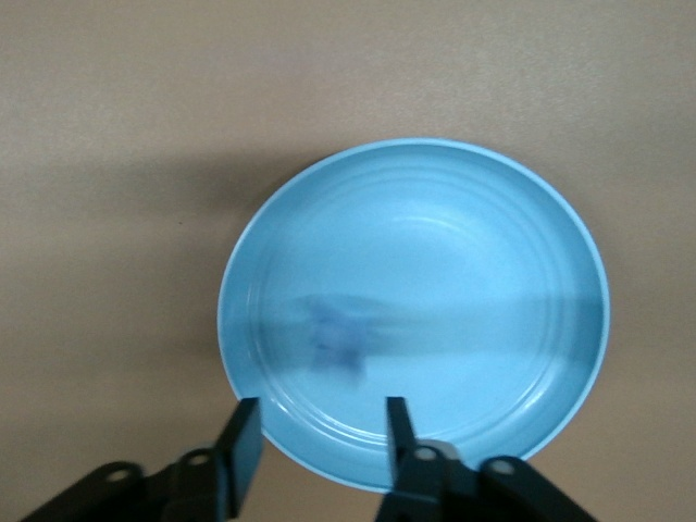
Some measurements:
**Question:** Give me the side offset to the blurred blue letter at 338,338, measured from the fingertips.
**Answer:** right 0.5 centimeters

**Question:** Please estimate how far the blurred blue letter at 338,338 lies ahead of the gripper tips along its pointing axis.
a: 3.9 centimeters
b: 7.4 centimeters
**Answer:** b: 7.4 centimeters

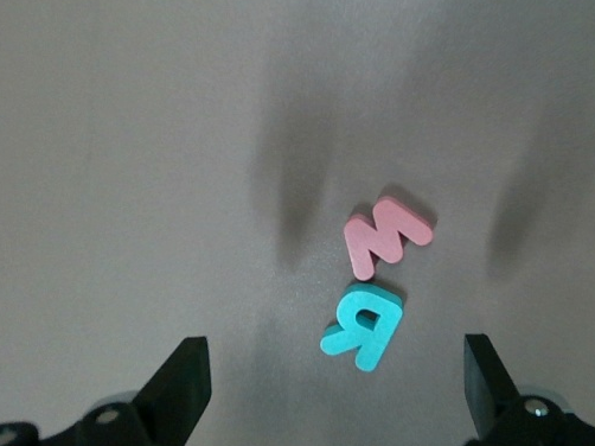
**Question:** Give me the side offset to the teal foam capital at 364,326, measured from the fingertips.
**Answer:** right 1.0 centimeters

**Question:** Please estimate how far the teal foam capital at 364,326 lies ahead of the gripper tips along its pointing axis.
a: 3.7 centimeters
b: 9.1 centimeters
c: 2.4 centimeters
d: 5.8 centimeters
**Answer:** c: 2.4 centimeters

